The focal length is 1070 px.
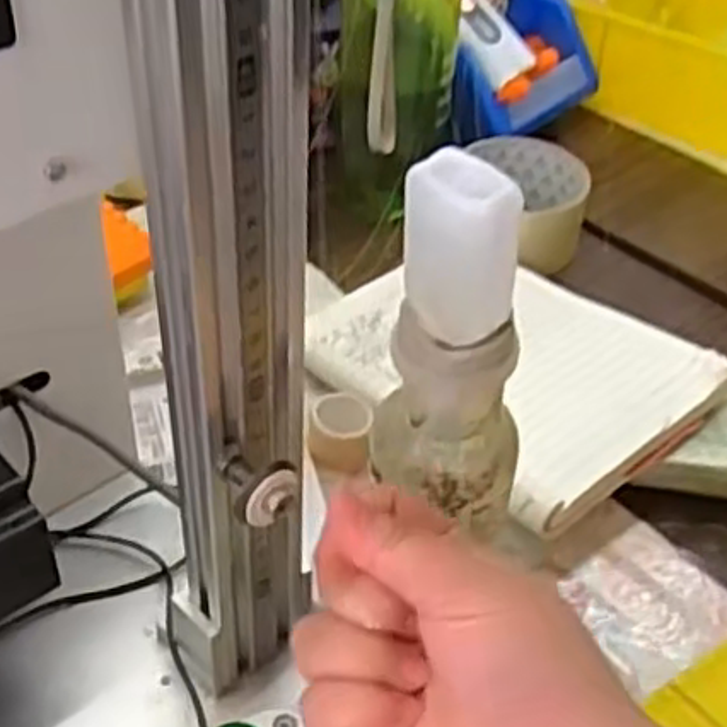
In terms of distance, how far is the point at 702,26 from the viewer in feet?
2.844

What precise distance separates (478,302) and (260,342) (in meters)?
0.065

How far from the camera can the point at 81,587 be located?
443 millimetres

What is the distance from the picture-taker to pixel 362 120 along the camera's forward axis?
2.113 feet

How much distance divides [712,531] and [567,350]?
11.5 cm

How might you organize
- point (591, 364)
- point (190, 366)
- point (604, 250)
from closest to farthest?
1. point (190, 366)
2. point (591, 364)
3. point (604, 250)

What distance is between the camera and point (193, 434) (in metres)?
0.317

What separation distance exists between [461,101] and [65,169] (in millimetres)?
412

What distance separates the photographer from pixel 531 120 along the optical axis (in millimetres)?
747

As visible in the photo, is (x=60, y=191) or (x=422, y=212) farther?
(x=60, y=191)

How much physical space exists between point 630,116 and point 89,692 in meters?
0.590

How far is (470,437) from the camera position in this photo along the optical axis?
1.162 ft

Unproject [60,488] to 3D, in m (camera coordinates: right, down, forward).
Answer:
(-0.145, 0.060, 0.504)

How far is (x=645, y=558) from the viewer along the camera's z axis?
496mm

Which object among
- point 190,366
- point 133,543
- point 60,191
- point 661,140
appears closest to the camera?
point 190,366

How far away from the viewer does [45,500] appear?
500 mm

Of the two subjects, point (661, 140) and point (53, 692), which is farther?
point (661, 140)

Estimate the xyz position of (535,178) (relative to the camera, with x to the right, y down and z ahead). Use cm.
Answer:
(10.9, -11.8, 69.3)

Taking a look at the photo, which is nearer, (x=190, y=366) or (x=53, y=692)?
(x=190, y=366)

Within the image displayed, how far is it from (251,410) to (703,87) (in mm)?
563

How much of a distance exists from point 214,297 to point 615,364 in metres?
0.304

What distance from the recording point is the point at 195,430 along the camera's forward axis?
316 millimetres

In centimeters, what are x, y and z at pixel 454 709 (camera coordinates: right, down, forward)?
(2.6, 9.8, 29.8)
